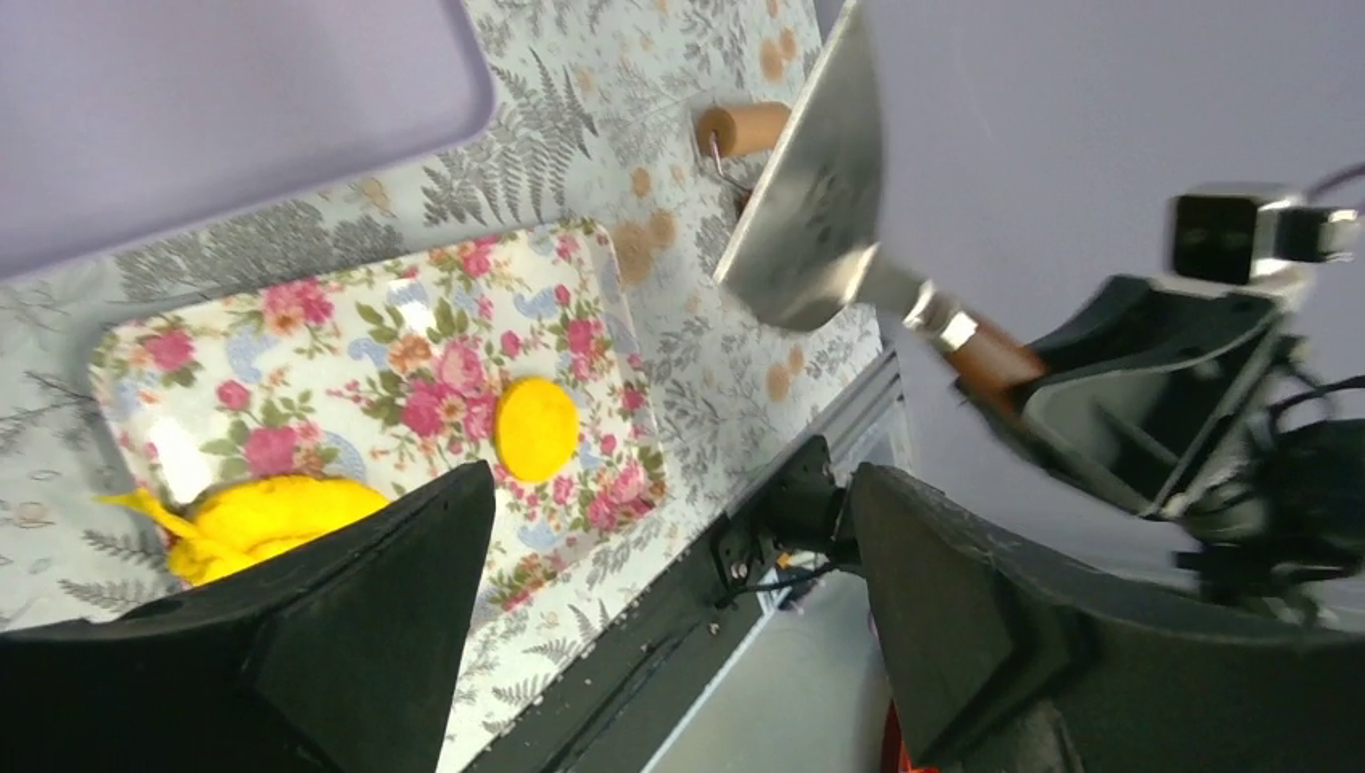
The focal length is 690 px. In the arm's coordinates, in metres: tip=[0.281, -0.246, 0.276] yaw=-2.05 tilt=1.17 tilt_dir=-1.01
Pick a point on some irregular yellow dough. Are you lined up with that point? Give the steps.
Irregular yellow dough: pixel (263, 516)
Spot straight below the gripper: (246, 447)
Error right in the image ≈ 0.003 m
Error up in the image ≈ -0.030 m
Image right, in the arm's axes = (cos(yaw), sin(yaw)) = (cos(-2.05), sin(-2.05)) = (-0.461, -0.887)
Image up, in the arm's axes = (-sin(yaw), cos(yaw)) = (0.887, -0.461)
Move = error right × image right + error up × image up = 0.003 × (-0.461, -0.887) + (-0.030) × (0.887, -0.461) = (-0.028, 0.011) m
Goal = tip + move = (0.281, -0.246) + (-0.028, 0.011) = (0.253, -0.235) m
Length of the move = √((-0.028)² + 0.011²) = 0.030 m
Lined up (within 0.02 m)? 0.030 ≥ 0.02, so no
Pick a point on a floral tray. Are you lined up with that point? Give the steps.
Floral tray: pixel (334, 374)
Spot straight below the gripper: (246, 447)
Error right in the image ≈ 0.037 m
Error up in the image ≈ 0.036 m
Image right, in the arm's axes = (cos(yaw), sin(yaw)) = (cos(-2.05), sin(-2.05)) = (-0.461, -0.887)
Image up, in the arm's axes = (-sin(yaw), cos(yaw)) = (0.887, -0.461)
Move = error right × image right + error up × image up = 0.037 × (-0.461, -0.887) + 0.036 × (0.887, -0.461) = (0.015, -0.049) m
Goal = tip + move = (0.281, -0.246) + (0.015, -0.049) = (0.296, -0.295) m
Length of the move = √(0.015² + (-0.049)²) = 0.051 m
Lined up (within 0.02 m)? 0.051 ≥ 0.02, so no
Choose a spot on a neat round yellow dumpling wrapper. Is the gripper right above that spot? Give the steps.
Neat round yellow dumpling wrapper: pixel (538, 411)
Spot straight below the gripper: (246, 447)
Error right in the image ≈ 0.160 m
Error up in the image ≈ 0.020 m
Image right, in the arm's axes = (cos(yaw), sin(yaw)) = (cos(-2.05), sin(-2.05)) = (-0.461, -0.887)
Image up, in the arm's axes = (-sin(yaw), cos(yaw)) = (0.887, -0.461)
Move = error right × image right + error up × image up = 0.160 × (-0.461, -0.887) + 0.020 × (0.887, -0.461) = (-0.056, -0.151) m
Goal = tip + move = (0.281, -0.246) + (-0.056, -0.151) = (0.225, -0.397) m
Length of the move = √((-0.056)² + (-0.151)²) = 0.161 m
Lined up (within 0.02 m)? 0.161 ≥ 0.02, so no
